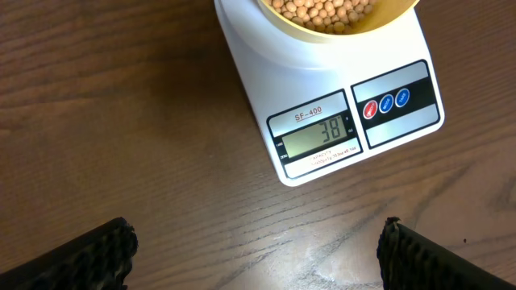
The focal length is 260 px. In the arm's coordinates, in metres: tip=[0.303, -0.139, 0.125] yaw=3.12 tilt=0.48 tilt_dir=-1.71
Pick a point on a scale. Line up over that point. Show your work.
Scale: pixel (344, 97)
Spot straight below the gripper: (249, 187)
Error right in the image ≈ 0.075 m
Error up in the image ≈ 0.075 m
Image right, in the arm's axes = (cos(yaw), sin(yaw)) = (cos(3.12), sin(3.12)) = (-1.000, 0.022)
Image up, in the arm's axes = (-sin(yaw), cos(yaw)) = (-0.022, -1.000)
Move = error right · image right + error up · image up = 0.075 · (-1.000, 0.022) + 0.075 · (-0.022, -1.000) = (-0.077, -0.073) m
New position = tip + move = (0.303, -0.139) + (-0.077, -0.073) = (0.226, -0.212) m
Length of the move = √((-0.077)² + (-0.073)²) = 0.106 m
Lined up to begin with (within 0.02 m)? 0.106 ≥ 0.02, so no
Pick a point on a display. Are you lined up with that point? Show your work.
Display: pixel (325, 132)
Spot straight below the gripper: (249, 187)
Error right in the image ≈ 0.061 m
Error up in the image ≈ 0.046 m
Image right, in the arm's axes = (cos(yaw), sin(yaw)) = (cos(3.12), sin(3.12)) = (-1.000, 0.022)
Image up, in the arm's axes = (-sin(yaw), cos(yaw)) = (-0.022, -1.000)
Move = error right · image right + error up · image up = 0.061 · (-1.000, 0.022) + 0.046 · (-0.022, -1.000) = (-0.062, -0.045) m
New position = tip + move = (0.303, -0.139) + (-0.062, -0.045) = (0.241, -0.184) m
Length of the move = √((-0.062)² + (-0.045)²) = 0.077 m
Lined up (within 0.02 m)? 0.077 ≥ 0.02, so no
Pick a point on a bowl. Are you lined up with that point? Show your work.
Bowl: pixel (389, 14)
Spot straight below the gripper: (249, 187)
Error right in the image ≈ 0.084 m
Error up in the image ≈ 0.116 m
Image right, in the arm's axes = (cos(yaw), sin(yaw)) = (cos(3.12), sin(3.12)) = (-1.000, 0.022)
Image up, in the arm's axes = (-sin(yaw), cos(yaw)) = (-0.022, -1.000)
Move = error right · image right + error up · image up = 0.084 · (-1.000, 0.022) + 0.116 · (-0.022, -1.000) = (-0.087, -0.114) m
New position = tip + move = (0.303, -0.139) + (-0.087, -0.114) = (0.216, -0.253) m
Length of the move = √((-0.087)² + (-0.114)²) = 0.143 m
Lined up (within 0.02 m)? 0.143 ≥ 0.02, so no
